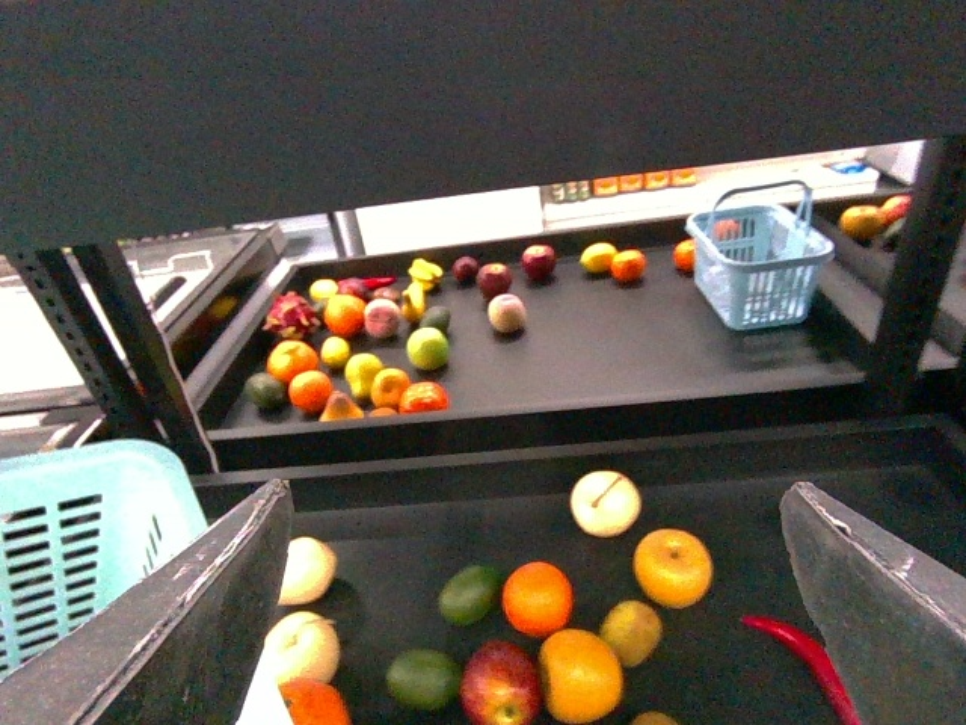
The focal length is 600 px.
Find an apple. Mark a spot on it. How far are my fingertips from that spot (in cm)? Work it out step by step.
Where the fingertips would meet: at (530, 504), depth ≈ 10.0 cm
Apple: at (501, 683), depth ≈ 60.3 cm
Forward = object depth - fingertip depth = 60.3 - 10.0 = 50.3 cm
Right of the fingertips ≈ 1.0 cm
Down from the fingertips ≈ 29.4 cm
Straight-line distance = sqrt(forward^2 + right^2 + down^2) = sqrt(50.3^2 + 1.0^2 + 29.4^2) = 58.3 cm
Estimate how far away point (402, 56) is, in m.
0.272
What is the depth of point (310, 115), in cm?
28.6
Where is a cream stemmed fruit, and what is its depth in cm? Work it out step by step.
Position in the image: (606, 503)
Opposite edges: (569, 503), (640, 503)
Apparent size = 640 - 569 = 71 px
Real size ≈ 9.6 cm
Distance = focal length * real size / apparent size = 600 * 9.6 / 71 = 81.1 cm
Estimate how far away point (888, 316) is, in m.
0.790
